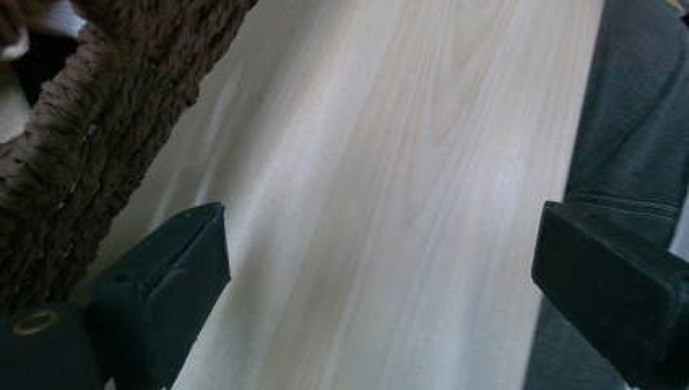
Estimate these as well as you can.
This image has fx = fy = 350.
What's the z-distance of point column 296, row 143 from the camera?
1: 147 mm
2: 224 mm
1
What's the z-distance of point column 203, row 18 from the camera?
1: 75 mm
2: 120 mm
2
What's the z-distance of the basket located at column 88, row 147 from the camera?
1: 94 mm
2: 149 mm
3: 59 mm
1
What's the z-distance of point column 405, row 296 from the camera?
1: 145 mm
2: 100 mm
1
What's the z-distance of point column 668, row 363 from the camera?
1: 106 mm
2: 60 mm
2
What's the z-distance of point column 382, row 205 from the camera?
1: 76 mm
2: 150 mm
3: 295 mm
2
